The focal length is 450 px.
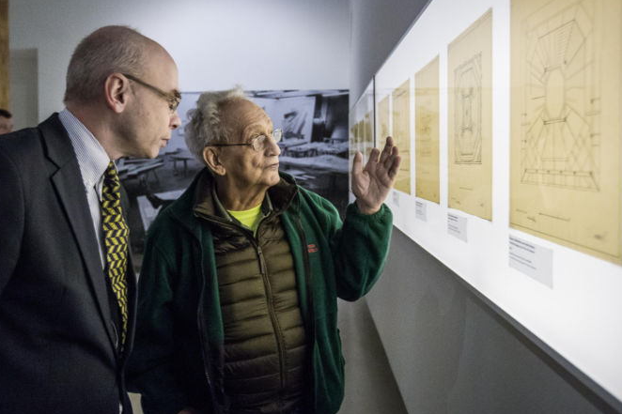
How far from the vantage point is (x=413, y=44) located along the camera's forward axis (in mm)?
2204

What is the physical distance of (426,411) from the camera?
2.22 m

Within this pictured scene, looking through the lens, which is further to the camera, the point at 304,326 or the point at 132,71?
the point at 304,326

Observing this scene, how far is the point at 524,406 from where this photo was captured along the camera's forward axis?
117 centimetres

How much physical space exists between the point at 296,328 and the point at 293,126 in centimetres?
562

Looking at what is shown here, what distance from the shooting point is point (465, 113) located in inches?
59.9

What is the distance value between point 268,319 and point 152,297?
1.31ft

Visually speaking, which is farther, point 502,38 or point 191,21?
point 191,21

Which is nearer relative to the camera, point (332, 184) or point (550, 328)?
point (550, 328)

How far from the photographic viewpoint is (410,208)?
2522 mm

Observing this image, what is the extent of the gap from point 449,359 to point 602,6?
4.80ft

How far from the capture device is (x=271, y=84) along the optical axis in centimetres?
688

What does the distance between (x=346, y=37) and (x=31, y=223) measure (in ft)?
21.4

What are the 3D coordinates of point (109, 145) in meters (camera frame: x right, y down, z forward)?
(-0.61, -0.18, 1.35)

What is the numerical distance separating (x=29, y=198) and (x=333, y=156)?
19.6 feet

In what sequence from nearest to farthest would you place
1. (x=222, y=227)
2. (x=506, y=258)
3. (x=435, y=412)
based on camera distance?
(x=506, y=258)
(x=222, y=227)
(x=435, y=412)

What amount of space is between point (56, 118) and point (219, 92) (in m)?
0.70

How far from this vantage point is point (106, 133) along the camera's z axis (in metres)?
1.33

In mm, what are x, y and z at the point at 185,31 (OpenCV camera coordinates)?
(-1958, -2742, 7003)

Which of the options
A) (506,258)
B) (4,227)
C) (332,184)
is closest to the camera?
(4,227)

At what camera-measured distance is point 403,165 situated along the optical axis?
265cm

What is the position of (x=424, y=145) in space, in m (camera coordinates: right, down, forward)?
(0.54, -0.29, 2.14)

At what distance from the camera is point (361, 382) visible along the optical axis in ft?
11.3
